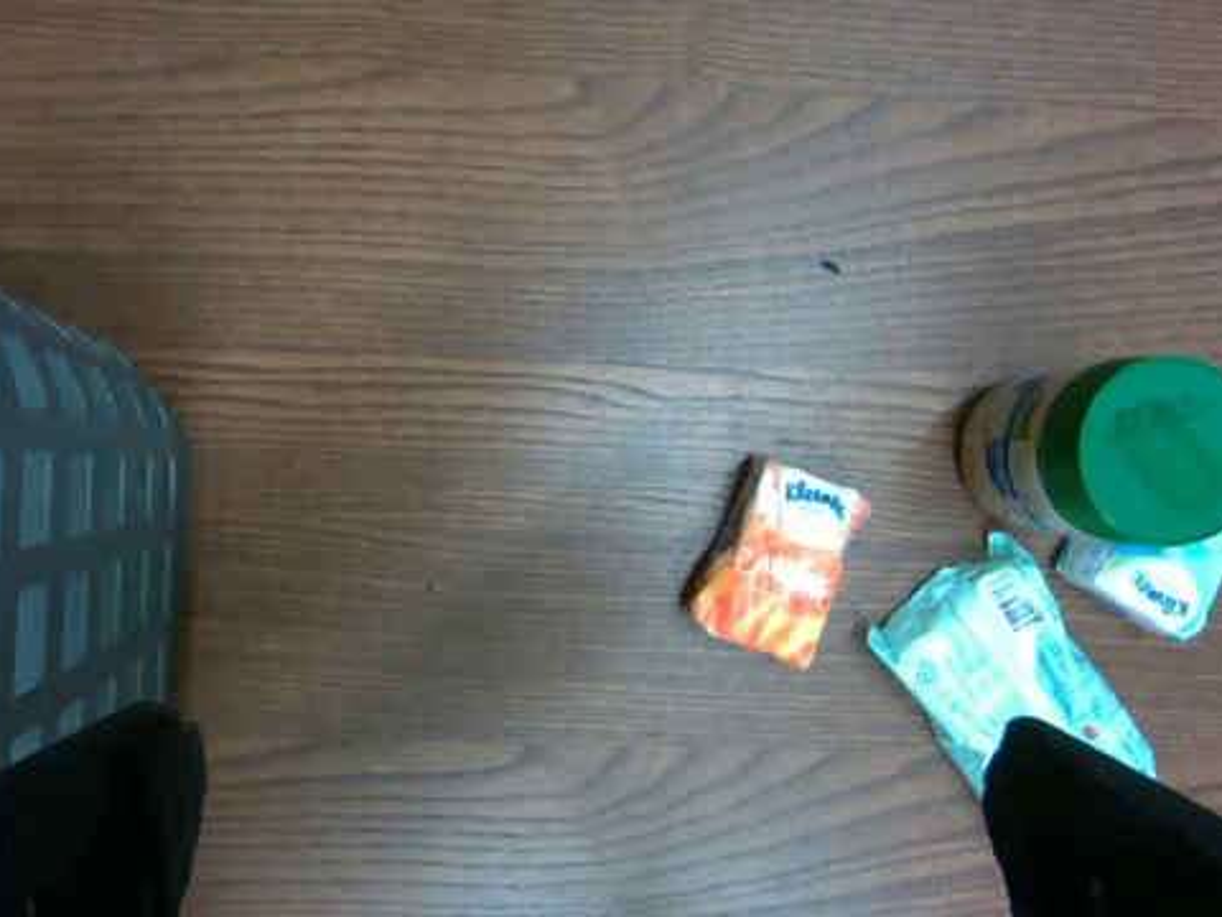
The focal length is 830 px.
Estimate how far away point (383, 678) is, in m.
0.352
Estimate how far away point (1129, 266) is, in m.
0.363
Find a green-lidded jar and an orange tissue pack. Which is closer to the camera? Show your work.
Green-lidded jar: pixel (1113, 447), depth ≈ 27.7 cm
Orange tissue pack: pixel (775, 561), depth ≈ 32.6 cm
Comparison: 27.7 < 32.6
Closer to the camera: green-lidded jar
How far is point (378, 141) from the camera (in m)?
0.350
